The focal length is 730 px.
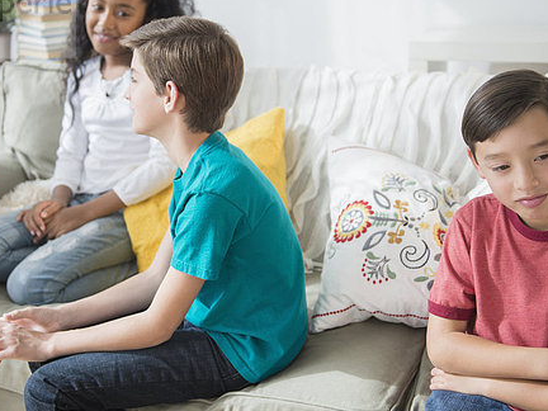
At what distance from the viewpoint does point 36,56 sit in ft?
7.78

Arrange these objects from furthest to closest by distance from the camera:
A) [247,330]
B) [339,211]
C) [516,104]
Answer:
[339,211], [247,330], [516,104]

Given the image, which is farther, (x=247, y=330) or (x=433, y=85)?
(x=433, y=85)

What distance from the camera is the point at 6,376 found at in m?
1.42

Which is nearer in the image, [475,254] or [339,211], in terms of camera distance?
[475,254]

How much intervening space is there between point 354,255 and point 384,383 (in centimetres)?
28

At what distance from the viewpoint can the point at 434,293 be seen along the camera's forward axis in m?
1.16

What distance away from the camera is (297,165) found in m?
1.73

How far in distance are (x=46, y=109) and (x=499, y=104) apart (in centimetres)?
133

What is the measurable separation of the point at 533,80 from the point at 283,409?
643 mm

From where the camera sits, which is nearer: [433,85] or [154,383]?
[154,383]

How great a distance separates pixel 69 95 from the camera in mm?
1876

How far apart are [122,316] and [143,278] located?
3.3 inches

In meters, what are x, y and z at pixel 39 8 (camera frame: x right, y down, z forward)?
(-0.75, -0.63, 2.33)

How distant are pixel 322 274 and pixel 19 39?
4.91ft

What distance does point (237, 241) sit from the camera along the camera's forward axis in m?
1.21

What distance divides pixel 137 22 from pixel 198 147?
2.20ft

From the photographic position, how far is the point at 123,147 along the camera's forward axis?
1.80 meters

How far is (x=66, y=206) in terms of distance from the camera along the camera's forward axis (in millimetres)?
1777

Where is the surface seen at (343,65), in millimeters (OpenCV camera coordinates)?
(235, -476, 2482)

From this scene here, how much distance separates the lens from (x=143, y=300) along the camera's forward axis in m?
1.39

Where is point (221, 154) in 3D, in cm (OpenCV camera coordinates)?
(-9, -9, 122)

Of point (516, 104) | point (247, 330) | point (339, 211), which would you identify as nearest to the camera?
point (516, 104)
